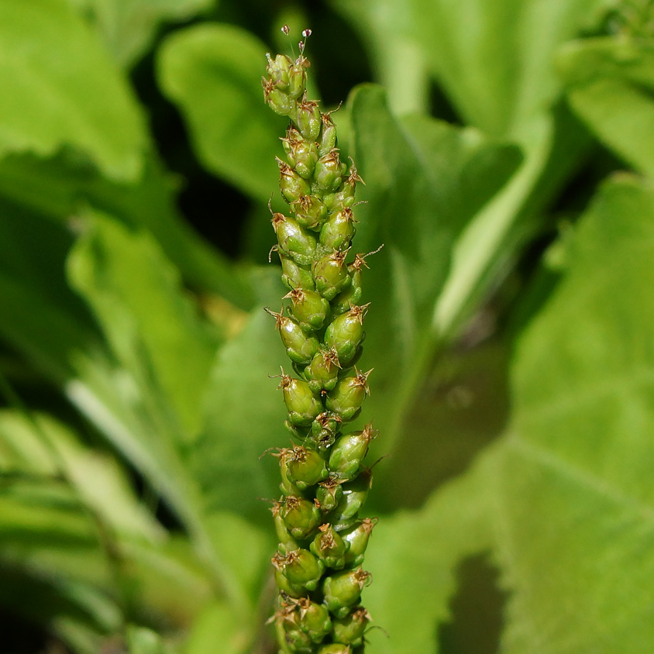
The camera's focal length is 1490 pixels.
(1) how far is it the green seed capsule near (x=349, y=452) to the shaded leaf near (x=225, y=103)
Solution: 0.075 metres
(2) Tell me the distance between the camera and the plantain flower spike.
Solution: 0.096 metres
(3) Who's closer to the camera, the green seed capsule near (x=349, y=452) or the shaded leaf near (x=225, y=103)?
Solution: the green seed capsule
